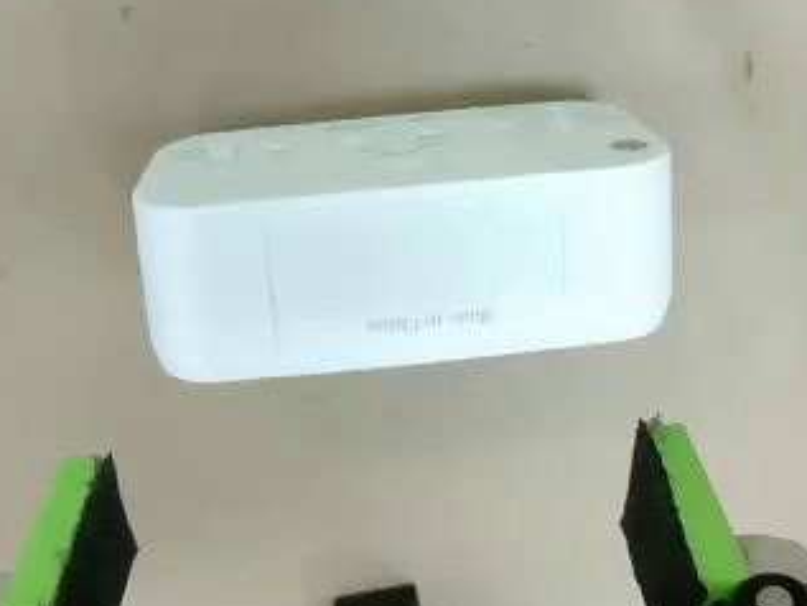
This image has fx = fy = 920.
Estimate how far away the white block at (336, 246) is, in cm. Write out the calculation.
Real size ≈ 13.0 cm
Edge pixels: (141, 265), (670, 214)
Apparent size = sqrt((670 - 141)^2 + (265 - 214)^2) = 531 px
Distance = focal length * real size / apparent size = 920 * 13.0 / 531 = 22.5 cm
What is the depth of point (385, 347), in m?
0.22
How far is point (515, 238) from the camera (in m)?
0.21
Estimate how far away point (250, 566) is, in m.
0.33
